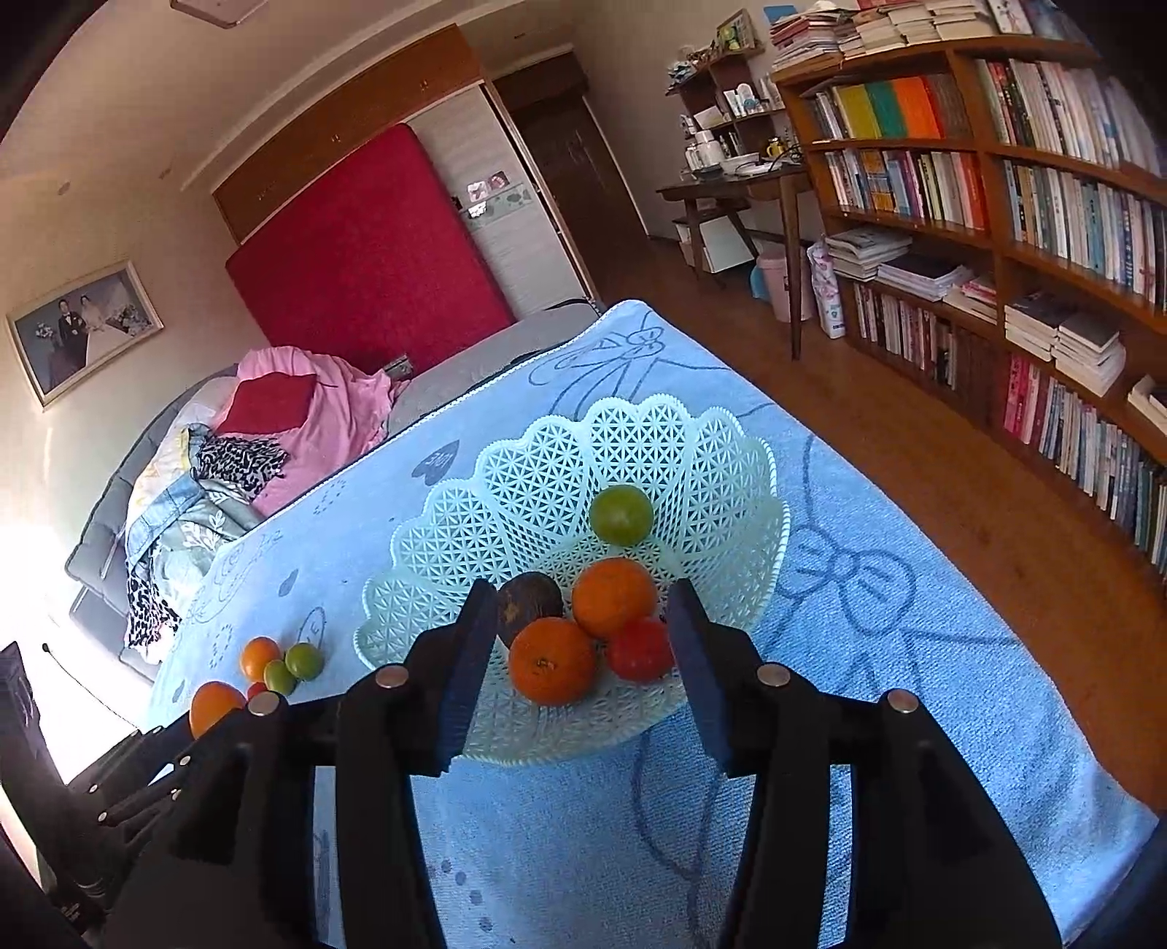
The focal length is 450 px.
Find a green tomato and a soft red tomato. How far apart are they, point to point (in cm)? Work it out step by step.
Green tomato: pixel (621, 509), depth: about 23.7 cm
Soft red tomato: pixel (638, 654), depth: about 16.7 cm
Difference across the image: about 5.3 cm
Depth difference = 23.7 - 16.7 = 7.0 cm
Distance = sqrt(difference across the image^2 + depth difference^2) = sqrt(5.3^2 + 7.0^2) = 8.8 cm
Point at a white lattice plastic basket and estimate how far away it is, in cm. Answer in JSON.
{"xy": [504, 522], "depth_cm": 28.7}
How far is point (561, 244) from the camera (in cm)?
309.1
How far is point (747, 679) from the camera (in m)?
0.074
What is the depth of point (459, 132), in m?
2.474
